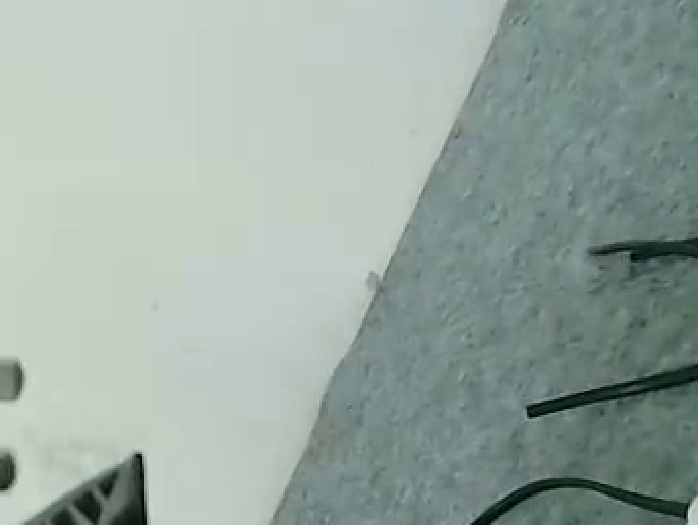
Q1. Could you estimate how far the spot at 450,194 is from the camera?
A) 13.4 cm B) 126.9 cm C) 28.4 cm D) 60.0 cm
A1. D) 60.0 cm

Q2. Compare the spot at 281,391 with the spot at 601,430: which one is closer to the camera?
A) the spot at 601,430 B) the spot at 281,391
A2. A) the spot at 601,430

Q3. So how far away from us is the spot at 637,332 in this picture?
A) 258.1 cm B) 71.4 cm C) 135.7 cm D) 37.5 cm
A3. D) 37.5 cm

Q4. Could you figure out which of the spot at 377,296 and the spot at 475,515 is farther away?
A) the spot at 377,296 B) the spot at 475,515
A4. A) the spot at 377,296

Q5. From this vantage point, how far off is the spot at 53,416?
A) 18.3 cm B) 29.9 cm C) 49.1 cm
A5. C) 49.1 cm

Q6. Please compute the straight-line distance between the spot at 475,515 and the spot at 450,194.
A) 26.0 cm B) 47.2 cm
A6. A) 26.0 cm

